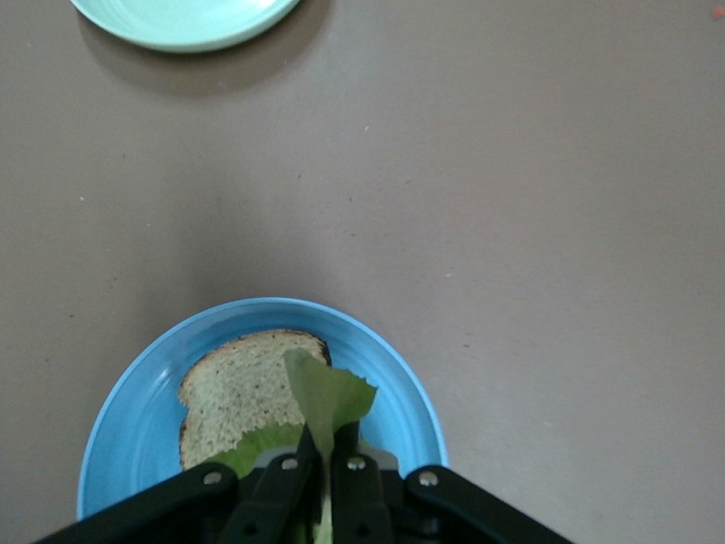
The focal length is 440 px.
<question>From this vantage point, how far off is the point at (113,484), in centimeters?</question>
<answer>Around 23.7cm</answer>
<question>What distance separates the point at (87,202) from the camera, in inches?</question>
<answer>Around 11.6in</answer>
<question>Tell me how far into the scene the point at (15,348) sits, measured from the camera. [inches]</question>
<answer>Around 10.7in</answer>
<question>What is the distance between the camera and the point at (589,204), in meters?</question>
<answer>Around 0.296m</answer>
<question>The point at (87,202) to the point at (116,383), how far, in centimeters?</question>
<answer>Around 13.1cm</answer>
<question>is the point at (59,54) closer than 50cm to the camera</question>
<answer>Yes</answer>
